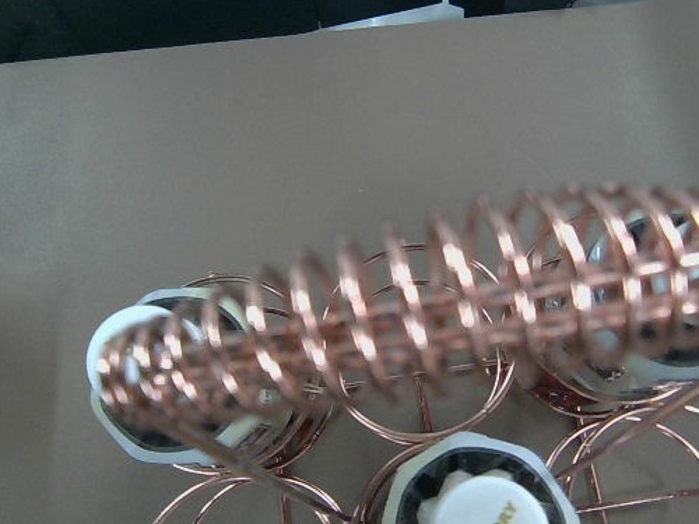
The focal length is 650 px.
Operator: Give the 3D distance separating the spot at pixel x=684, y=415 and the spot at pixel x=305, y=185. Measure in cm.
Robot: That's roughly 27.2 cm.
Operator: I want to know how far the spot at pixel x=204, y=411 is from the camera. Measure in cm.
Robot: I'd say 13.6 cm.
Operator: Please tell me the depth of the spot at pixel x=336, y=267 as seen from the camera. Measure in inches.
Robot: Depth: 16.3 in.
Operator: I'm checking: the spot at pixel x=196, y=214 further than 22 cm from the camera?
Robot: yep
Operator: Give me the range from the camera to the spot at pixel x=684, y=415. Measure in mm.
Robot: Somewhere near 366 mm.
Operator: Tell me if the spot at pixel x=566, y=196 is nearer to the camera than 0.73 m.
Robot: yep
